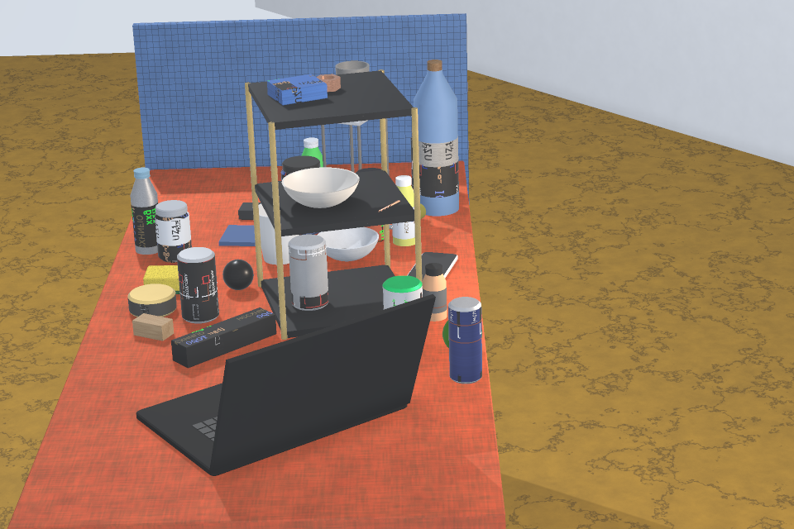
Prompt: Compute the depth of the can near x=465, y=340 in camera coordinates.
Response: 2.72 m

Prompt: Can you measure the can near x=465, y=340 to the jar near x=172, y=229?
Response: 0.77 m

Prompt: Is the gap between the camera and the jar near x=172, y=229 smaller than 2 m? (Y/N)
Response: N

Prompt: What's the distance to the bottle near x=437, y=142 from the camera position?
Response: 3.40 m

